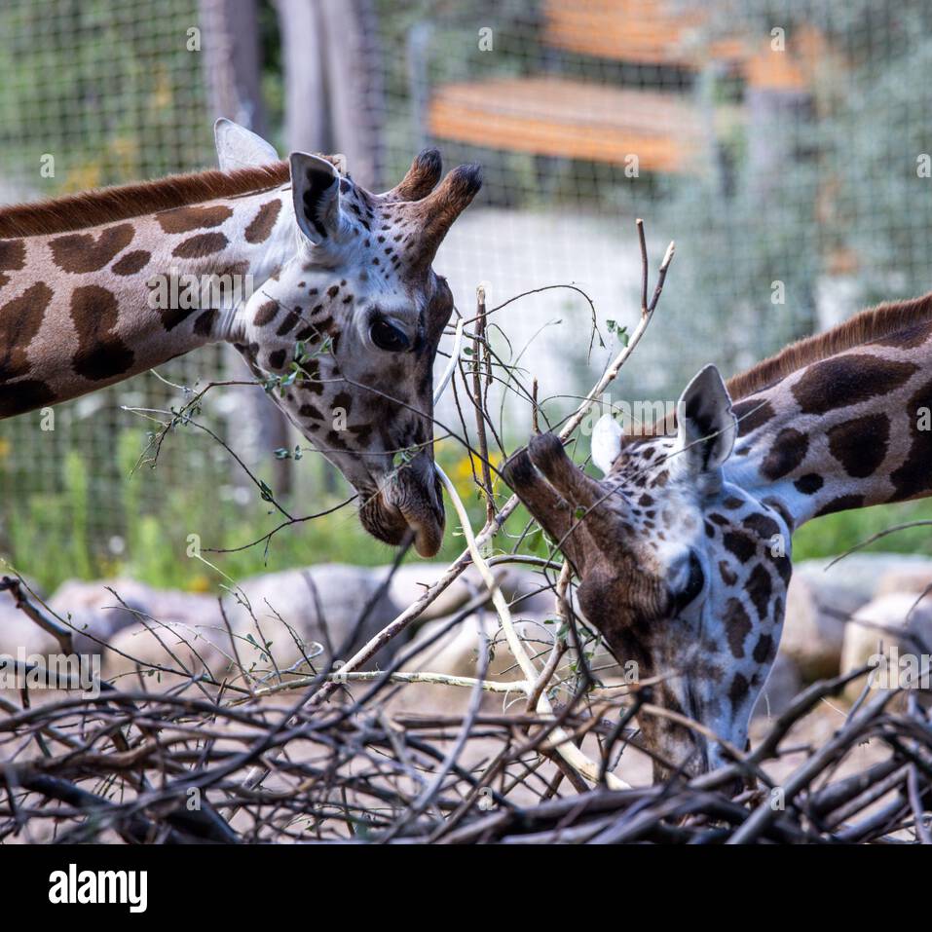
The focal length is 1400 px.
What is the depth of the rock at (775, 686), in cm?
580.9
